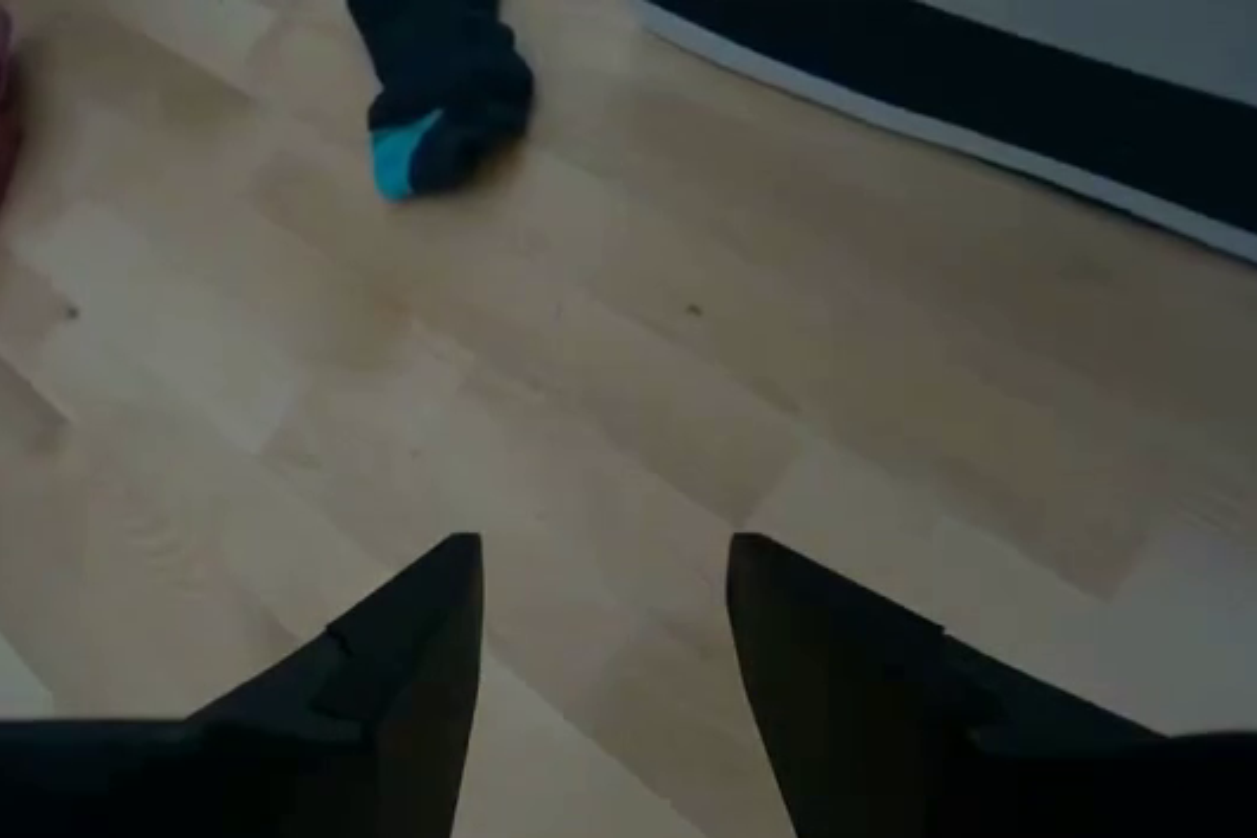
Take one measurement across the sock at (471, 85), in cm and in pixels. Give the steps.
Real span ≈ 6.9 cm
Opposite edges: (375, 100), (532, 76)
Apparent span = √((532 − 375)² + (100 − 76)²) = 159 px
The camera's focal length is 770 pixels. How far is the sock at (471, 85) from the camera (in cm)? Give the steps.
Depth = focal length × real span / apparent span = 770 × 6.9 / 159 = 33.4 cm
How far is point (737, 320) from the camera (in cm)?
28.1
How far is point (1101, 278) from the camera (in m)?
0.254
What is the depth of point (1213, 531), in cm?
22.8
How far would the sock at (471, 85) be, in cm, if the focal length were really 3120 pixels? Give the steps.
Depth = focal length × real span / apparent span = 3120 × 6.9 / 159 = 135.4 cm
